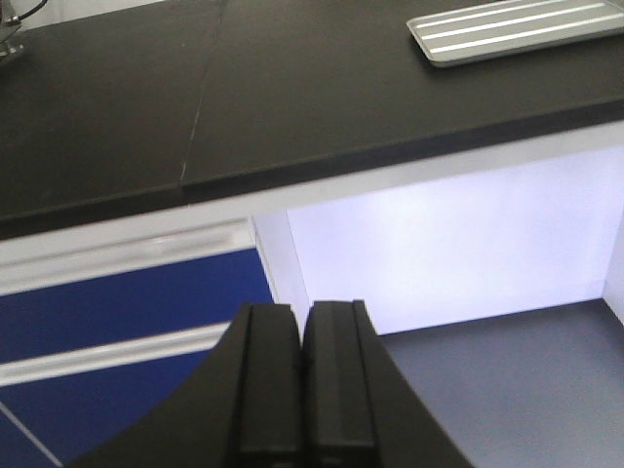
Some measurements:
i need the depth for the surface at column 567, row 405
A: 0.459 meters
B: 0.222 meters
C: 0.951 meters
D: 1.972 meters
C
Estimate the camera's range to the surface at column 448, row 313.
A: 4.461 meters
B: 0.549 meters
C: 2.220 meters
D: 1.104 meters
D
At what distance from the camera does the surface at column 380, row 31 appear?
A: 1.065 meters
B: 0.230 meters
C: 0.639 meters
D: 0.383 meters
C
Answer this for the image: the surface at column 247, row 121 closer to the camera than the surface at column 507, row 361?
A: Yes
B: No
A
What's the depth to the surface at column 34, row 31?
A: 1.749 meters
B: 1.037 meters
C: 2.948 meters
B
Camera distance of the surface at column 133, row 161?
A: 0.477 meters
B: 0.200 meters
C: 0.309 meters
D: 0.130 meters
A
